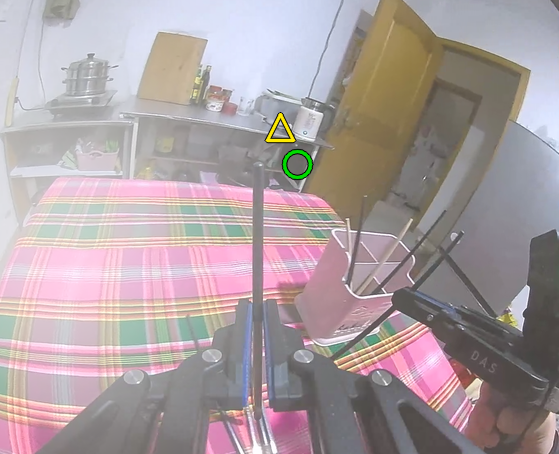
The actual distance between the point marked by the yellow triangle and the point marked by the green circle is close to 0.32 m.
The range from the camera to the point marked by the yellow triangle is 1.42 m.
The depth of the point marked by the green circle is 1.67 m.
